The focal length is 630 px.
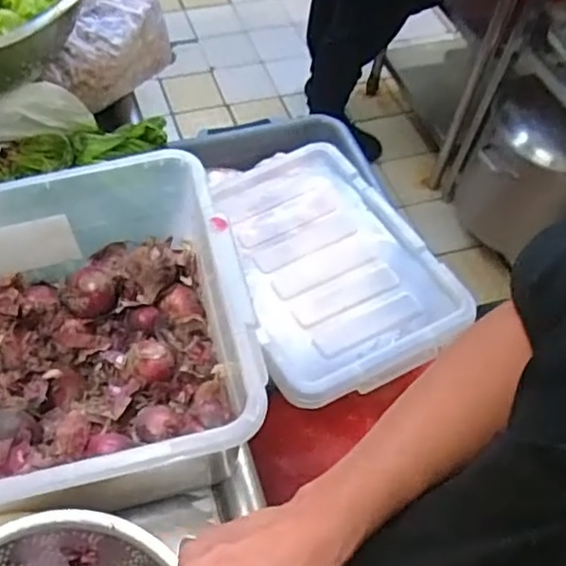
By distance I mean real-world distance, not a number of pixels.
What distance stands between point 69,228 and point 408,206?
4.819ft

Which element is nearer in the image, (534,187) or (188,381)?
(188,381)

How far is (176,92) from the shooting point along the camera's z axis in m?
2.090

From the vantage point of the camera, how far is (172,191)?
2.108ft

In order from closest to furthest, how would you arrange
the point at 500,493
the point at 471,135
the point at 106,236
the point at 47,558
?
the point at 500,493
the point at 47,558
the point at 106,236
the point at 471,135

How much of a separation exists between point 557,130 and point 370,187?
733 millimetres

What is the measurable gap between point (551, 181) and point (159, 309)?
3.801ft

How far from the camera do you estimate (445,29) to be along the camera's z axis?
2.245 meters

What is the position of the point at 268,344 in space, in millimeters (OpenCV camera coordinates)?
(-23, 86, 864)

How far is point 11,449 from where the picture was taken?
53.3cm

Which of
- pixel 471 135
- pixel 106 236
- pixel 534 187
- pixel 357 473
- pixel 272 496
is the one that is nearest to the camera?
pixel 357 473

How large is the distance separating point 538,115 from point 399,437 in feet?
4.499

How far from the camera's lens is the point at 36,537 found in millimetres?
461

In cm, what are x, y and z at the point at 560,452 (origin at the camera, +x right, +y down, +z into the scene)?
(11.1, 6.9, 26.3)

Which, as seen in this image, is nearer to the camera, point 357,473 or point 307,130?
point 357,473

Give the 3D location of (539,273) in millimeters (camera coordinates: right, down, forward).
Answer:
(158, -6, 404)

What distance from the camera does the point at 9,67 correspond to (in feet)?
2.151

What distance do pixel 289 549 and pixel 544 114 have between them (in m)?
1.480

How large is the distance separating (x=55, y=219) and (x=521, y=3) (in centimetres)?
145.8

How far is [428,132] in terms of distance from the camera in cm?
221.1

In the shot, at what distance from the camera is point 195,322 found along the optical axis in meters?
0.649

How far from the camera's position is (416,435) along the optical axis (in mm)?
419

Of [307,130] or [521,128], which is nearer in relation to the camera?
[307,130]
